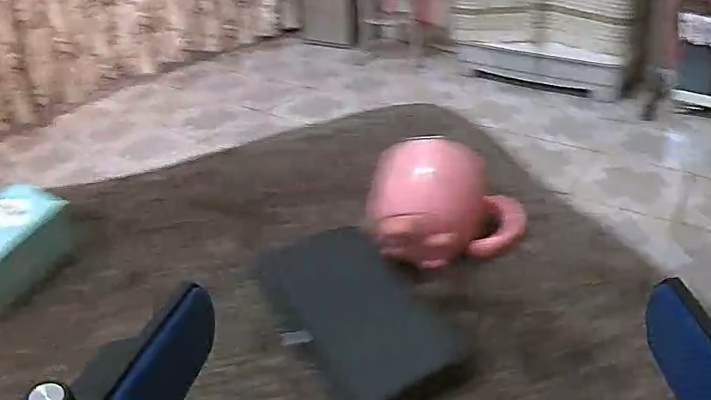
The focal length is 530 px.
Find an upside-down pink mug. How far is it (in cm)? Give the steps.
Position in the image: (428, 207)
Edges: (428, 136), (455, 261)
Size in the image = sqrt((455 - 428)**2 + (261 - 136)**2) = 128 px
Actual size ~ 8.8 cm
Depth = focal length * actual size / size in the image = 530 * 8.8 / 128 = 36.4 cm
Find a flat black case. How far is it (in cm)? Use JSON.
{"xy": [364, 331], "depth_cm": 28.7}
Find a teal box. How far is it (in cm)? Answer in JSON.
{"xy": [3, 245], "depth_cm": 28.8}
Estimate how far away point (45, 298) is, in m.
0.306
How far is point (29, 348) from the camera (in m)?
0.263
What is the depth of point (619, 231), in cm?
123.6
